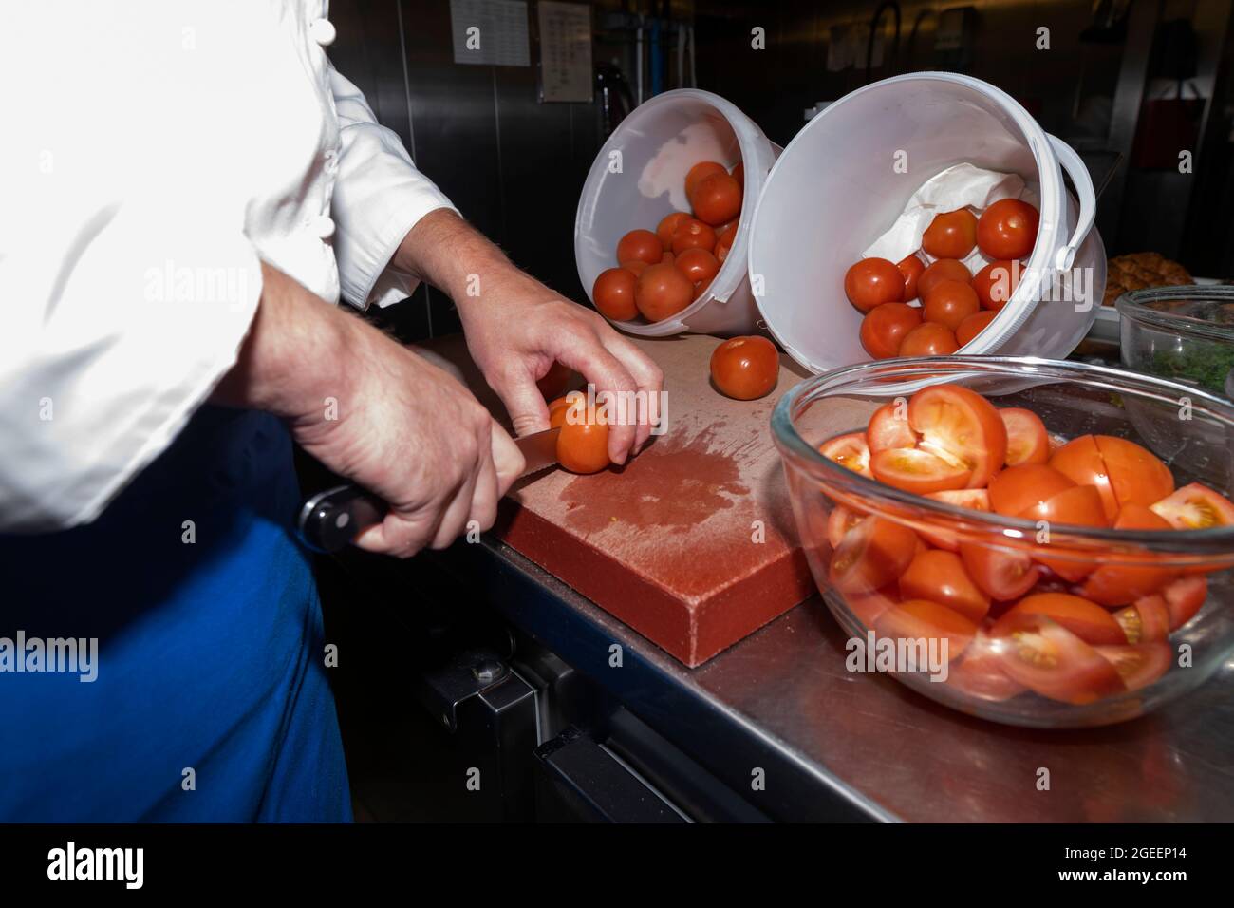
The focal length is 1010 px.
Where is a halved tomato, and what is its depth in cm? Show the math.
Position in the image: (1056, 661)
Edges: (992, 628), (1118, 693)
Apparent span = √((1118 - 992)² + (693 - 628)²) = 142 px
Actual span ≈ 6.5 cm
Depth = focal length × actual span / apparent span = 1010 × 6.5 / 142 = 46.2 cm
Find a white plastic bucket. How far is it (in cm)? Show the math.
Position in the image: (875, 192)
Edges: (754, 218), (1094, 209)
Apparent span = √((1094 - 754)² + (218 - 209)²) = 340 px
Actual span ≈ 29.8 cm
Depth = focal length × actual span / apparent span = 1010 × 29.8 / 340 = 88.5 cm
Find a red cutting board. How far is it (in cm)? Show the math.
Position in the image: (673, 517)
Edges: (436, 349), (813, 587)
Apparent span = √((813 - 436)² + (587 - 349)²) = 446 px
Actual span ≈ 28.3 cm
Depth = focal length × actual span / apparent span = 1010 × 28.3 / 446 = 64.1 cm
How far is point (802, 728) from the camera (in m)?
0.519
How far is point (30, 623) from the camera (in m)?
0.548
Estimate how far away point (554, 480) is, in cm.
69.9
